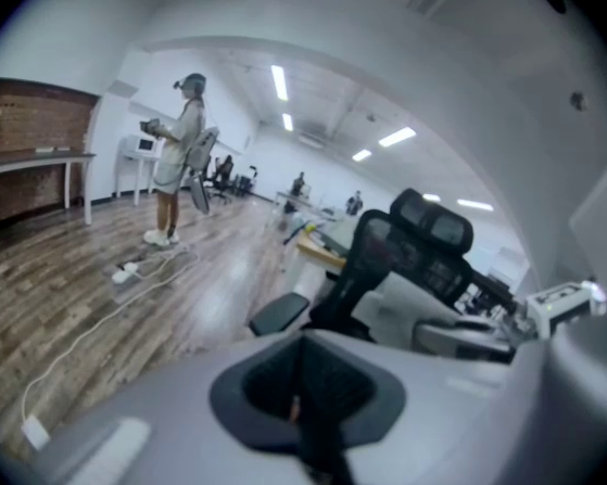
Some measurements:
Hey, which is nearer the camera, the surface at (318, 298) or the chair @ (407, 250)?
The chair @ (407, 250).

How far is the surface at (247, 285) from where the picture was taken? Round it.
Approximately 1.4 metres.

If I'm looking through this camera, how far away is the surface at (321, 128)? Round it.
Approximately 5.2 metres.

Give me the range from the camera to the surface at (375, 175). Round it.
Approximately 5.6 metres.

When you look at this photo, can you tell me which of the two, the surface at (230, 130) or the surface at (405, 184), is positioned farther away from the camera that took it?
The surface at (405, 184).

Distance between the surface at (235, 157) and the surface at (247, 285) please
Round it.
Approximately 5.2 metres.

need distance the chair @ (407, 250) to the surface at (318, 298)
Round it.
Approximately 1.2 metres.

